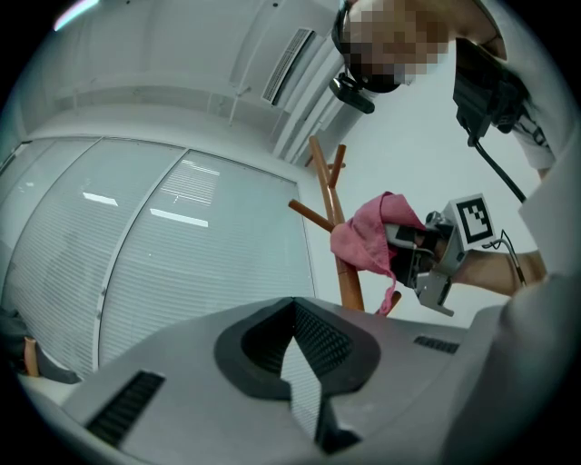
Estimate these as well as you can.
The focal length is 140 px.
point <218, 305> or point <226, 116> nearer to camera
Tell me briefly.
Point <218, 305> is nearer the lens.

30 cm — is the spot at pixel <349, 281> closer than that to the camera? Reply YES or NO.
YES

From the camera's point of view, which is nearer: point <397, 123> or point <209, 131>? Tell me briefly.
Looks like point <397, 123>.

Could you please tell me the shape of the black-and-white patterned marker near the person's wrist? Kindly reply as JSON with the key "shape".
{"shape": "square"}

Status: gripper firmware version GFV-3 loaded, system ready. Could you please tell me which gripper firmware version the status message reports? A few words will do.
Version GFV-3

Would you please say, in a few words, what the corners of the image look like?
Dark, with rounded vignetting

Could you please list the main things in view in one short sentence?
There is a person with a blurred face and a wrist-mounted device, a pink cloth, a wooden stand with pegs, large panelled windows, a ceiling vent and part of a grey and black gripper.

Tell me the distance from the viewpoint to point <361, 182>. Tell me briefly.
Somewhere near 92.9 cm.

